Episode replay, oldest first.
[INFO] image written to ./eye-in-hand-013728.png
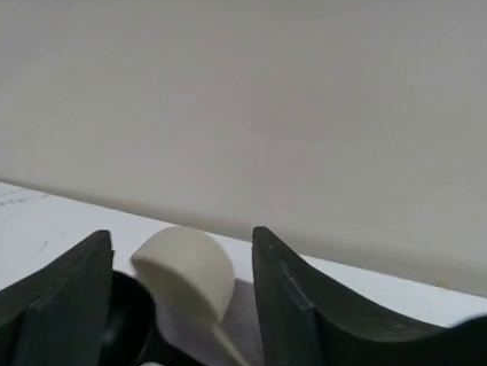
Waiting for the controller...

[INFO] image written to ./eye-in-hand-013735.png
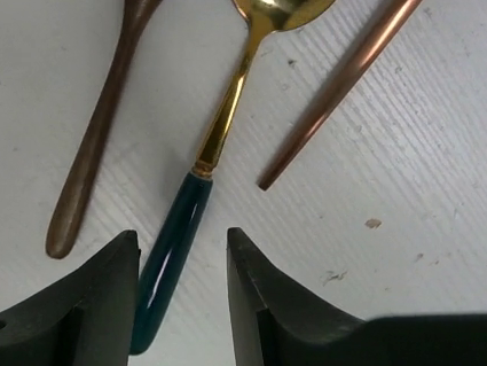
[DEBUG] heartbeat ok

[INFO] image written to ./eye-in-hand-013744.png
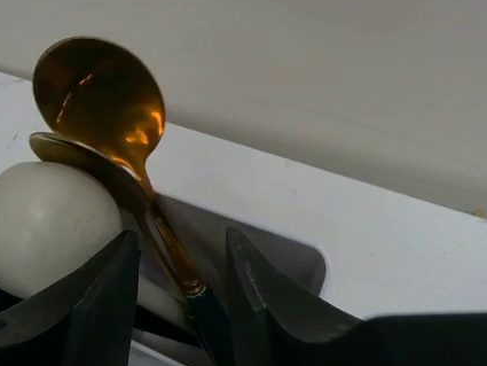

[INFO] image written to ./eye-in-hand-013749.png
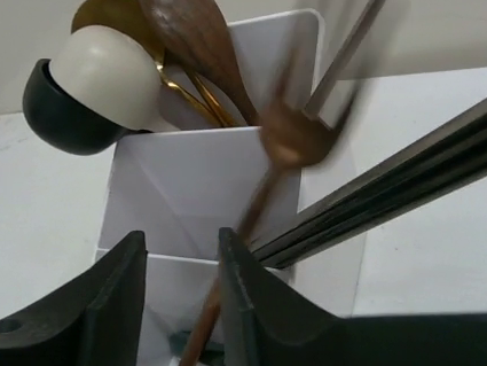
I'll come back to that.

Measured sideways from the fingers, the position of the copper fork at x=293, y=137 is 1.6 inches to the right.
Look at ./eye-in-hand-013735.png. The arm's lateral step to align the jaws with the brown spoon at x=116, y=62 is 0.9 inches to the left.
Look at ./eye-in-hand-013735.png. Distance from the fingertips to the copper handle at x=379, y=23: 3.9 inches.
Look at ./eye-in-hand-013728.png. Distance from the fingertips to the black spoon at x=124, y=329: 3.1 inches.
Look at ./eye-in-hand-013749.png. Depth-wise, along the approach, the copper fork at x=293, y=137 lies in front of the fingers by 1.4 inches.
